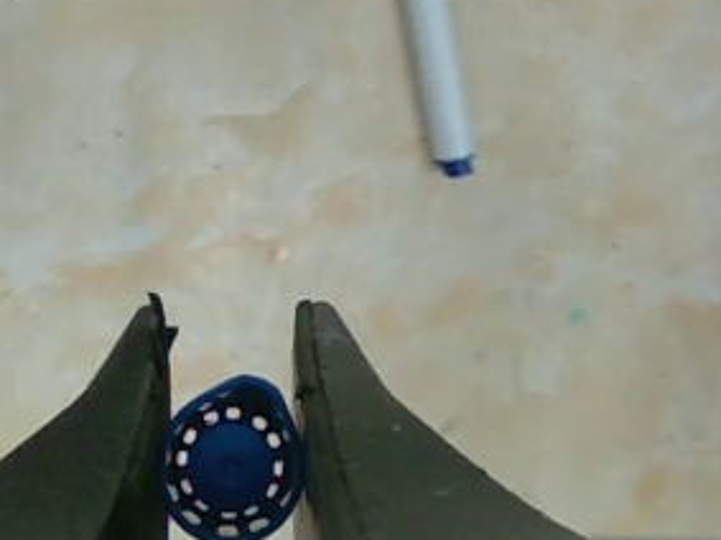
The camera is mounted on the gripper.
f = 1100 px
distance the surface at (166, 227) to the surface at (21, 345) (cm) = 4.0
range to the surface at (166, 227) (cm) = 23.8
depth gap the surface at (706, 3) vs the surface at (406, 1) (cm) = 4.6
